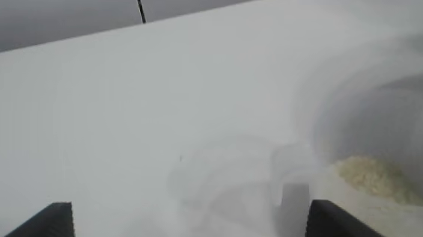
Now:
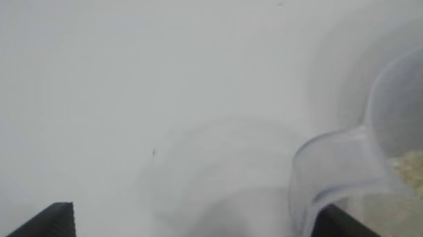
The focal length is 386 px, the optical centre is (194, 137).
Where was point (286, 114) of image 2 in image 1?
[279, 117]
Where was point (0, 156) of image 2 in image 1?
[61, 150]
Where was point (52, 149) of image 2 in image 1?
[101, 145]
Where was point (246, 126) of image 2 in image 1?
[249, 126]
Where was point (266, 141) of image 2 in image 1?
[264, 136]
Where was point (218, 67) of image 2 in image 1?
[226, 82]
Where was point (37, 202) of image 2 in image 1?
[93, 182]
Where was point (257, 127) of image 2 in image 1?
[257, 126]
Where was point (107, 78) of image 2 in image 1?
[139, 91]
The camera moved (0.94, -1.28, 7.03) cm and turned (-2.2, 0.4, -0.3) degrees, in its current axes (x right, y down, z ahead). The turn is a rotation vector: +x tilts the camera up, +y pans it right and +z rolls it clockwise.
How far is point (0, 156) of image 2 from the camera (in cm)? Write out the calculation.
Match in image 1: (61, 150)
Lens distortion: small
Corrected for the turn = (61, 150) rotated by (2.2, -0.4, 0.3) degrees = (58, 134)
Parallax in x = 58 - 0 = 58 px
Pixels from centre = 58 - 194 = -136 px
Depth = (focal length * move right - pixels from centre * move ahead) / parallax = (386 * 0.94 - (-136) * 7.03) / 58 = (362.84 - (-956.08)) / 58 = 1318.92 / 58 = 22.7 cm
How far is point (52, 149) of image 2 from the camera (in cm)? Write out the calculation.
Match in image 1: (101, 145)
Lens distortion: small
Corrected for the turn = (101, 145) rotated by (2.2, -0.4, 0.3) degrees = (98, 130)
Parallax in x = 98 - 52 = 46 px
Pixels from centre = 98 - 194 = -96 px
Depth = (focal length * move right - pixels from centre * move ahead) / parallax = (386 * 0.94 - (-96) * 7.03) / 46 = (362.84 - (-674.88)) / 46 = 1037.72 / 46 = 22.6 cm
